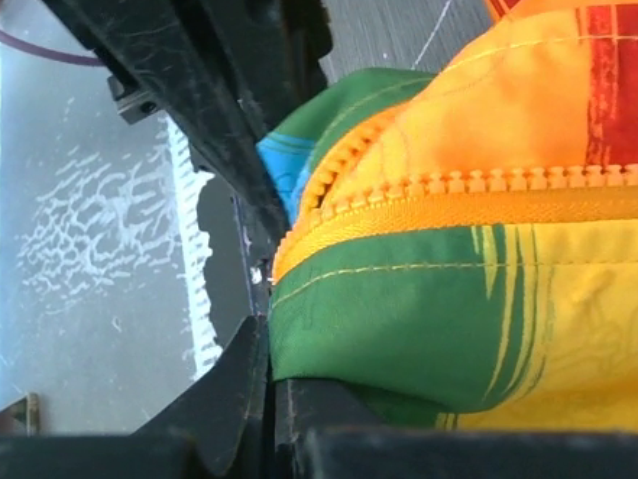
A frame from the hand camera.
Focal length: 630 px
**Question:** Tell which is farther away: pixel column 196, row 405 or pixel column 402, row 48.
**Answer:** pixel column 402, row 48

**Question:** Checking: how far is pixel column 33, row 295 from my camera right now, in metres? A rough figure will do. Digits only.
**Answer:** 0.64

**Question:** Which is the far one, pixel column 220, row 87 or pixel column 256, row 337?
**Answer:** pixel column 220, row 87

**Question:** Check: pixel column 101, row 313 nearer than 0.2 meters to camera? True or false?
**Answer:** False.

